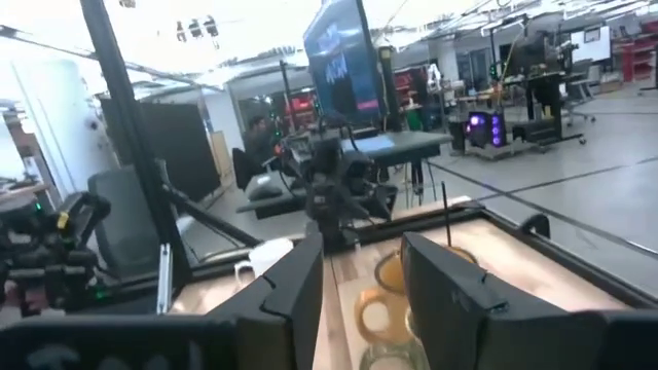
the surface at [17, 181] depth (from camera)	11 feet.
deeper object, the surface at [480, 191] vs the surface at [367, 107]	The surface at [480, 191].
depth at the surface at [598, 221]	8 feet.
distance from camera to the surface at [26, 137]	12 feet.
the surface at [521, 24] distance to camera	15 feet.
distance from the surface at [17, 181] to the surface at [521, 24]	21 feet.
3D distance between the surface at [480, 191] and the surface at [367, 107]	9 feet.
